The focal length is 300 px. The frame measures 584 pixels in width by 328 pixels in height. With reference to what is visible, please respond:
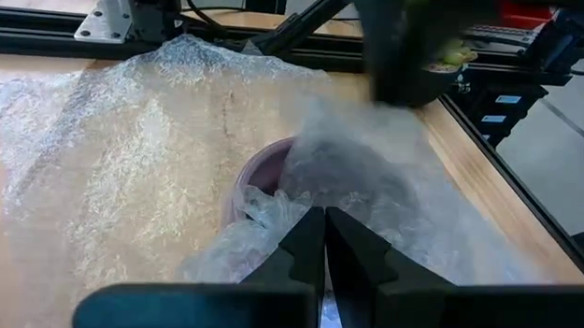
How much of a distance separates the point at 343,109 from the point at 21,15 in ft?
1.228

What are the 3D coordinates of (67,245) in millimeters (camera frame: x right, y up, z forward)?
(-147, -53, 198)

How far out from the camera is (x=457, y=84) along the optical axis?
45.9 centimetres

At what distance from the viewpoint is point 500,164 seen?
0.334 metres

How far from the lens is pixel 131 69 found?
0.337m

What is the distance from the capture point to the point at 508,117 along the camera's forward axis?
0.502m

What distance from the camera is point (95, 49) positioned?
13.19 inches

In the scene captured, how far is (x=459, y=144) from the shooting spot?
0.349m

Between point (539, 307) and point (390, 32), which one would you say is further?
point (390, 32)

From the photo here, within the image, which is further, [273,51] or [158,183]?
[273,51]

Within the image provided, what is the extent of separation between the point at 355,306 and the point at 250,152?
22.2 cm

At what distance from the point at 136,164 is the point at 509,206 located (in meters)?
0.348

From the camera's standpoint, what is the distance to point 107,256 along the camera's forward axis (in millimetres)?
197

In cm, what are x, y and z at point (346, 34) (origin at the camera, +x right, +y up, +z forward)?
(8.0, 19.1, 44.4)

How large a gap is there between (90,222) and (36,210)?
0.123 feet

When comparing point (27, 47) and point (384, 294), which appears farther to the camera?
point (27, 47)

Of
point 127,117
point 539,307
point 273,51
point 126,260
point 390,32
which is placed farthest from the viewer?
point 273,51

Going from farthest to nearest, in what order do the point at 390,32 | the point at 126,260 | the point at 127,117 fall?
1. the point at 127,117
2. the point at 126,260
3. the point at 390,32

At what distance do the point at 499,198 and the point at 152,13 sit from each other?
418 mm

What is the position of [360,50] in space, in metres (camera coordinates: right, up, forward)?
(0.096, 0.159, 0.426)

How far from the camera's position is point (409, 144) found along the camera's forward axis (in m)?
0.331

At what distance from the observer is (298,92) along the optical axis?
0.361m

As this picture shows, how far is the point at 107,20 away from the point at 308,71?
0.242m
